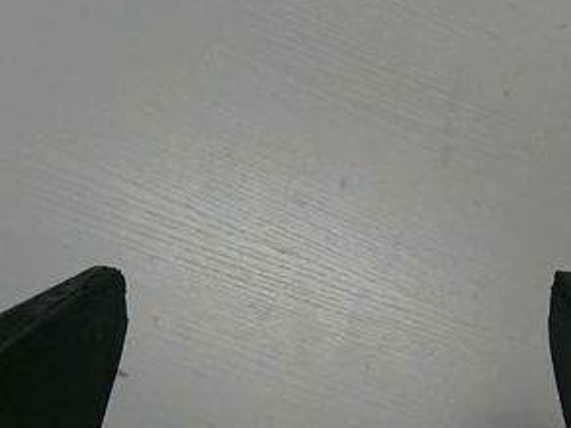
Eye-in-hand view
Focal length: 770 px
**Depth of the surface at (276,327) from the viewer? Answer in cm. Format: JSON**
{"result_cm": 40.4}

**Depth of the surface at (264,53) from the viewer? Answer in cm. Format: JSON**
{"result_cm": 43.6}

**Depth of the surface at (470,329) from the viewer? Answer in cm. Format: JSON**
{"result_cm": 42.2}

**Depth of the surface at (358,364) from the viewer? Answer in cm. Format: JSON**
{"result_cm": 40.7}

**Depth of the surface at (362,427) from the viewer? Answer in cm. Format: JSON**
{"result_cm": 40.1}

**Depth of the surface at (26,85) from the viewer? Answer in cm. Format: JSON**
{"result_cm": 41.0}

